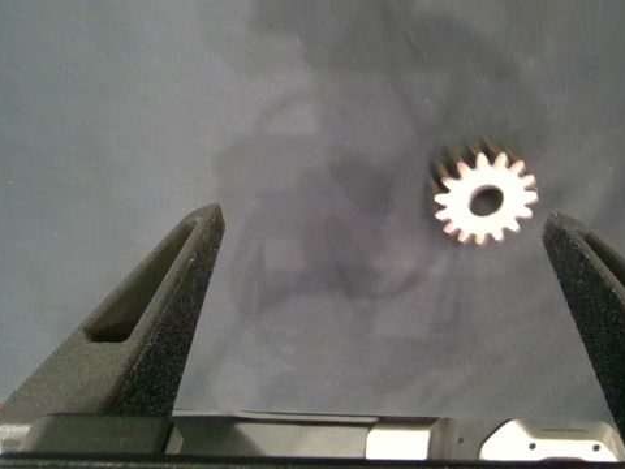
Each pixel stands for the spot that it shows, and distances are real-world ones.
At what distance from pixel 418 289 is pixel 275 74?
13.3 centimetres

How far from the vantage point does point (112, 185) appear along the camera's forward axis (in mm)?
209

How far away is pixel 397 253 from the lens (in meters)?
0.219

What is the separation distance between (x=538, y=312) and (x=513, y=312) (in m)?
0.015

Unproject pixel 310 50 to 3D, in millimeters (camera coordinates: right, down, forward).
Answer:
(0, -75, 172)

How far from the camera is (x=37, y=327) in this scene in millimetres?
260

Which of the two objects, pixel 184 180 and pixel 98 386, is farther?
pixel 184 180

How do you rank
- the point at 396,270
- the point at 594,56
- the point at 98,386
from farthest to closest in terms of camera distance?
the point at 396,270, the point at 594,56, the point at 98,386

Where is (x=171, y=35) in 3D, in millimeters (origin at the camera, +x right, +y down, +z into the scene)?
(-56, -79, 173)

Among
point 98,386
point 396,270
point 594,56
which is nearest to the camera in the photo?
point 98,386

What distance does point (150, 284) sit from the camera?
9.5 cm

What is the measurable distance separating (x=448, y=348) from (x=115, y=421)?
0.223 m

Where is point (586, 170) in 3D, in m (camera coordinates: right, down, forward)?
(0.131, -0.031, 0.189)

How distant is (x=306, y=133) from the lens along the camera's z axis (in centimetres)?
18.9

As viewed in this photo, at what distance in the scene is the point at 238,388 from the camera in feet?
0.918

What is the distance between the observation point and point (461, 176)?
6.66 inches

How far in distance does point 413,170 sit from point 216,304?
0.131 metres

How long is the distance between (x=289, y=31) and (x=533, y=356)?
23.0 cm

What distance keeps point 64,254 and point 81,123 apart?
2.97 inches

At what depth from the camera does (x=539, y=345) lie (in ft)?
0.811

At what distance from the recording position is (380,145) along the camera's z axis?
7.48 inches

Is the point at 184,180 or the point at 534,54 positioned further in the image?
the point at 184,180
